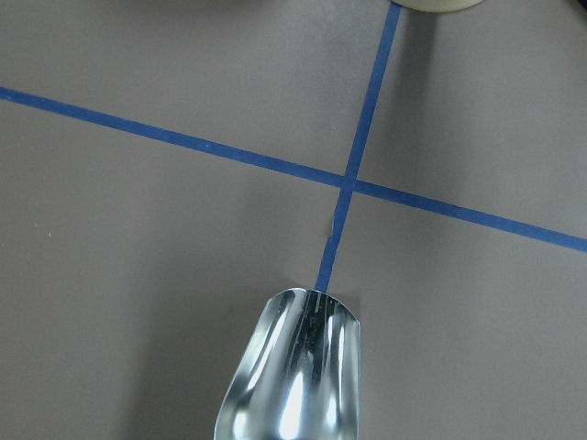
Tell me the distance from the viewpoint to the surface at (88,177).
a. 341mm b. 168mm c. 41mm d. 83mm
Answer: a
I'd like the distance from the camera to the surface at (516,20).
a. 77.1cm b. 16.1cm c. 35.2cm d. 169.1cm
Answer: c
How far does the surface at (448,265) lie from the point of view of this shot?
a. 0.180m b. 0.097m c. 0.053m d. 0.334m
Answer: d
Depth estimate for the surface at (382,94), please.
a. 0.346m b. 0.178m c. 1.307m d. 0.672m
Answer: a
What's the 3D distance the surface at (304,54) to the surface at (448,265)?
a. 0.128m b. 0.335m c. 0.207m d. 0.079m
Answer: c
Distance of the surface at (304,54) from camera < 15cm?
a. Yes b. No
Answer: b
